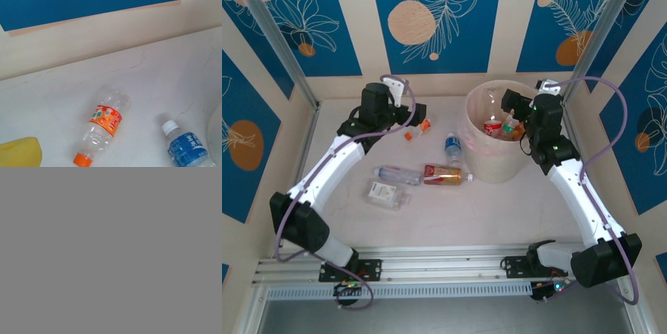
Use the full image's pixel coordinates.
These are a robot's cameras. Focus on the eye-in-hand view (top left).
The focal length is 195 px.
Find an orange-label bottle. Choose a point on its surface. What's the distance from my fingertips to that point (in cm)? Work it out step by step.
Where the fingertips would meet: at (137, 146), depth ≈ 9.4 cm
Orange-label bottle: at (103, 126), depth ≈ 35.2 cm
Ahead = object depth − fingertip depth = 35.2 − 9.4 = 25.8 cm
Right of the fingertips ≈ -5.7 cm
Down from the fingertips ≈ 6.0 cm
Straight-line distance = √(ahead² + right² + down²) = √(25.8² + (-5.7)² + 6.0²) = 27.1 cm
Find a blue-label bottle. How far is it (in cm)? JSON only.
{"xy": [188, 154], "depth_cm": 33.2}
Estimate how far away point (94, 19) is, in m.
0.44
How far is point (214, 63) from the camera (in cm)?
55.0
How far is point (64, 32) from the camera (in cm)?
43.7
